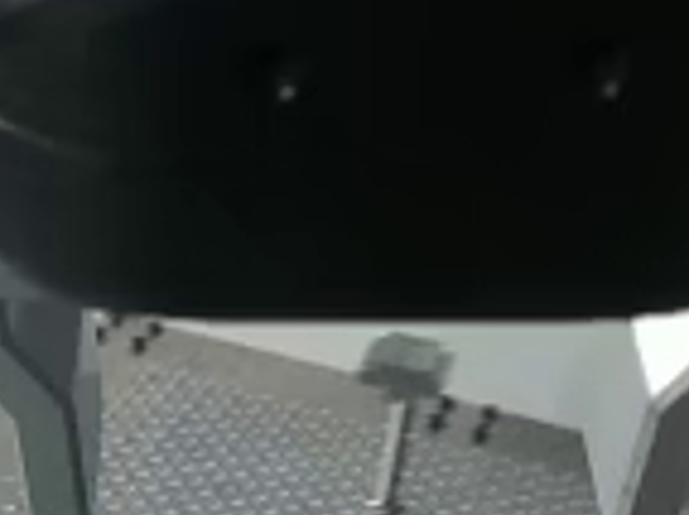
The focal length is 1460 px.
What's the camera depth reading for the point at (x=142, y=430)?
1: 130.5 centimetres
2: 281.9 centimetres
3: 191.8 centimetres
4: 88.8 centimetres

4

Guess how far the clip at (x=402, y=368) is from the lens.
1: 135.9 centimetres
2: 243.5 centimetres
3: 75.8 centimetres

3

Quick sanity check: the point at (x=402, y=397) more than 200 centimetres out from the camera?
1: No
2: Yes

1

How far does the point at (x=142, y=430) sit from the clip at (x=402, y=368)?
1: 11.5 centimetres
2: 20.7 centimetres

2

